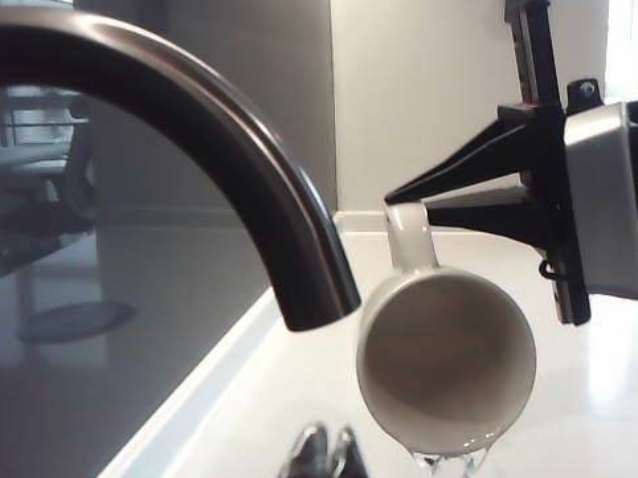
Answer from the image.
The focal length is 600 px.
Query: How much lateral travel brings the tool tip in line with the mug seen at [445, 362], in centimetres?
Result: right by 3.7
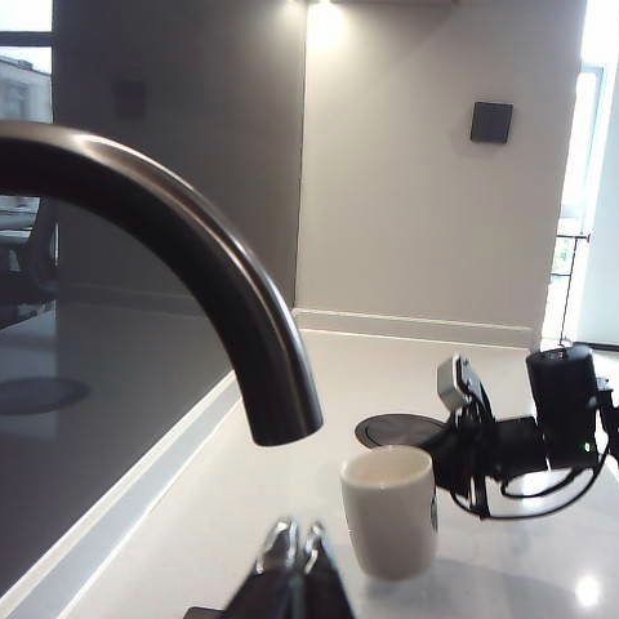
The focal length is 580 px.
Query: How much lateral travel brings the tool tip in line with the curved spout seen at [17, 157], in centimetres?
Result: left by 8.8
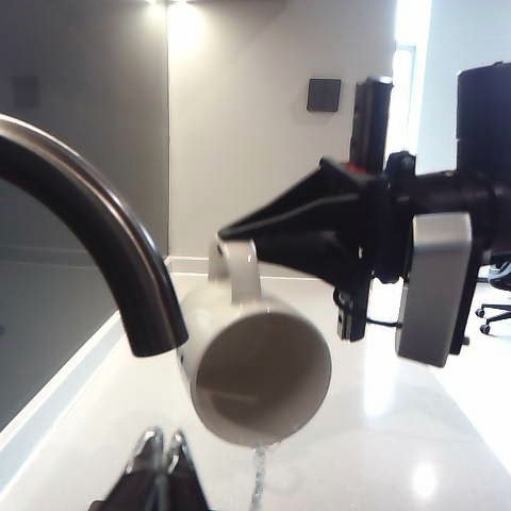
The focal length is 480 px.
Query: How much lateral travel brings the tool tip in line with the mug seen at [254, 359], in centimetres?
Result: right by 3.5
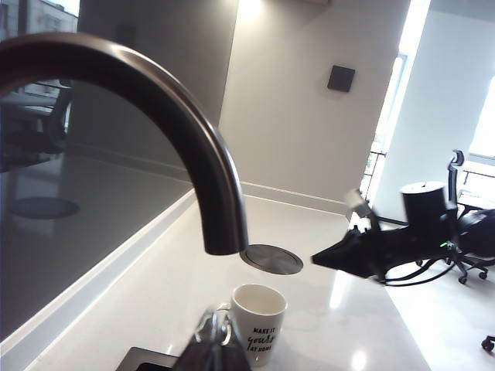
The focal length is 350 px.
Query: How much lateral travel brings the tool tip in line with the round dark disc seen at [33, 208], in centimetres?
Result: left by 26.3
